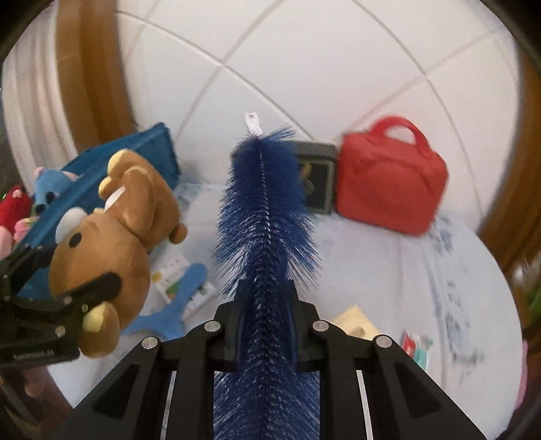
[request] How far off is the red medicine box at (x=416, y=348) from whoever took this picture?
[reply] 10.4in.
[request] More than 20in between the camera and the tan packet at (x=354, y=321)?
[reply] No.
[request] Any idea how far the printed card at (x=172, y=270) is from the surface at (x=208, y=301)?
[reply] 4.7in.
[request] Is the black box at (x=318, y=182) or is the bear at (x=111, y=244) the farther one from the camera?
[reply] The black box.
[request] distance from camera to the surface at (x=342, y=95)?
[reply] 18.1in.
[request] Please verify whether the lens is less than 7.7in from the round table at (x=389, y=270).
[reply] No.
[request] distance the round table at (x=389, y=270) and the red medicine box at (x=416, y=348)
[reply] 7.5in.
